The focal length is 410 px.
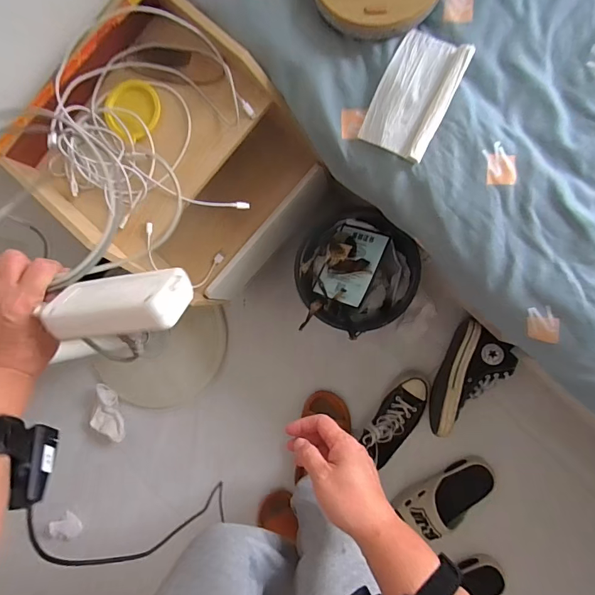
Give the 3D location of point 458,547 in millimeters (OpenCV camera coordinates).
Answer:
(453, 705, 1141)

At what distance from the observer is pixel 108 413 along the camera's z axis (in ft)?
3.48

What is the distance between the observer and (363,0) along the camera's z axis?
516 mm

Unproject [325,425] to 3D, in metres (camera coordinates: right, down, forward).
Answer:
(0.030, 0.139, 0.440)

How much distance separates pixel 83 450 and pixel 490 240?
1.11m

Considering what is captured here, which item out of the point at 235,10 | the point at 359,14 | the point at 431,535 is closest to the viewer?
the point at 359,14

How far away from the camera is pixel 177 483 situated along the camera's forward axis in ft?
3.57

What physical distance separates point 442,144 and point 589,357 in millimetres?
348

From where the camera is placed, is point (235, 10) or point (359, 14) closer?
point (359, 14)

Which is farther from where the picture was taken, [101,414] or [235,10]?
[101,414]

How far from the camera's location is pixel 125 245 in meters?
0.64

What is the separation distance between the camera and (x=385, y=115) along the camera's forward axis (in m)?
0.55

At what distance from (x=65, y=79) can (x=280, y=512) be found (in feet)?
3.03

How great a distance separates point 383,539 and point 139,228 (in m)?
0.54

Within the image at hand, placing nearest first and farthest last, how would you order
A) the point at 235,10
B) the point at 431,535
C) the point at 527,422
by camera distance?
the point at 235,10 < the point at 431,535 < the point at 527,422

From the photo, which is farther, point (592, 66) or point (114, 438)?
point (114, 438)

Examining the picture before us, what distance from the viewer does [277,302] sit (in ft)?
3.36

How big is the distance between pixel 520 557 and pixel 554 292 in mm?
901

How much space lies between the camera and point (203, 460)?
107.3 cm

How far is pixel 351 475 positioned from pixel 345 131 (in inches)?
17.55

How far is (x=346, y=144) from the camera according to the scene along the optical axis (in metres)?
0.57

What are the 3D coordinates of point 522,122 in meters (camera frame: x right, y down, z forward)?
(0.300, -0.234, 0.540)

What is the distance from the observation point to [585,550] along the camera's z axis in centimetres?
98.1
